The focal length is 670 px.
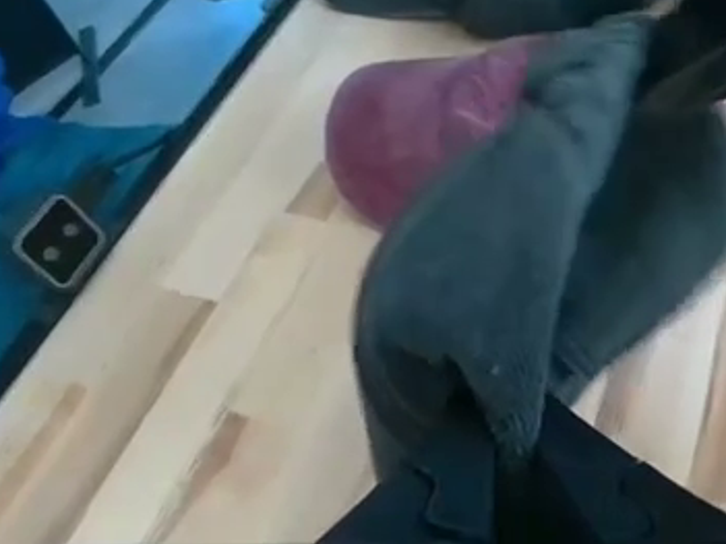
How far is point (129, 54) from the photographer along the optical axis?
2497 mm

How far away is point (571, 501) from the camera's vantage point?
63 mm

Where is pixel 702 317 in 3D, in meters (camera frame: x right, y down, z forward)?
(0.166, 0.022, 0.310)

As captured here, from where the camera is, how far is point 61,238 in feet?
1.387

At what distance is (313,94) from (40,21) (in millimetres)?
2287

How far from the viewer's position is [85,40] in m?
2.641

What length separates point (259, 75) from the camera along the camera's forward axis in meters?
0.527

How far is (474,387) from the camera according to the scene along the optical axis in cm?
9.5

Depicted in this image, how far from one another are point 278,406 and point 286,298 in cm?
6.7

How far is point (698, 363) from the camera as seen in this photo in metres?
0.297

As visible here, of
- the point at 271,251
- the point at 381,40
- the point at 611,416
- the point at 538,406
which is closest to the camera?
the point at 538,406

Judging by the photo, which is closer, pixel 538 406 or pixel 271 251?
pixel 538 406

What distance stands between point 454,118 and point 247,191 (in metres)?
0.160

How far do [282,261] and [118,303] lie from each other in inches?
4.13

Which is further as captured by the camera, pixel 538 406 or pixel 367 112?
pixel 367 112

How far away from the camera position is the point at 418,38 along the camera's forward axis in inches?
19.75

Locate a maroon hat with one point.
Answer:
(429, 123)

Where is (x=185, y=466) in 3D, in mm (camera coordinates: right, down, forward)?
(-88, 98, 346)
